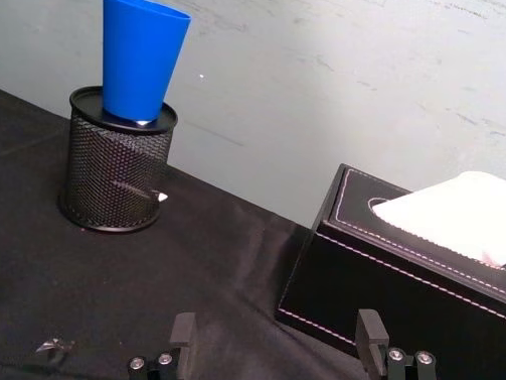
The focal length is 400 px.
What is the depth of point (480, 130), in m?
0.579
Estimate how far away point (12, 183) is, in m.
0.347
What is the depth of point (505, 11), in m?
0.518
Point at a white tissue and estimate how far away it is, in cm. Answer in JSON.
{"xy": [473, 215], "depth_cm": 28.6}
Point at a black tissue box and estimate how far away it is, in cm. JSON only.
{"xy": [493, 324], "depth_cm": 25.0}
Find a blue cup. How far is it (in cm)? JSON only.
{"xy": [144, 31], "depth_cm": 26.5}
